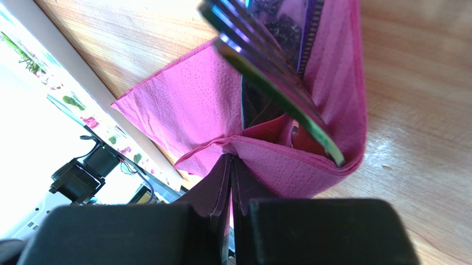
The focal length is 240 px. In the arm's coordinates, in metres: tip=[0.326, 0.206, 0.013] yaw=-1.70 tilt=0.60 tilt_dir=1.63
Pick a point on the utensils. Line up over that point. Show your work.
Utensils: pixel (274, 82)
Going straight down, the gripper lands at: (233, 156)
Offset right in the image ≈ 0.021 m
Offset up in the image ≈ 0.081 m
Image right, in the arm's axes = (cos(yaw), sin(yaw)) = (cos(-1.70), sin(-1.70)) = (-0.129, -0.992)
Image up, in the arm's axes = (-sin(yaw), cos(yaw)) = (0.992, -0.129)
Move = offset right × image right + offset up × image up = 0.021 × (-0.129, -0.992) + 0.081 × (0.992, -0.129) = (0.078, -0.031) m
Target = tip + move = (0.326, 0.206) + (0.078, -0.031) = (0.404, 0.175) m
Length of the move = √(0.078² + (-0.031)²) = 0.084 m
Already lined up (within 0.02 m)? 0.084 ≥ 0.02, so no
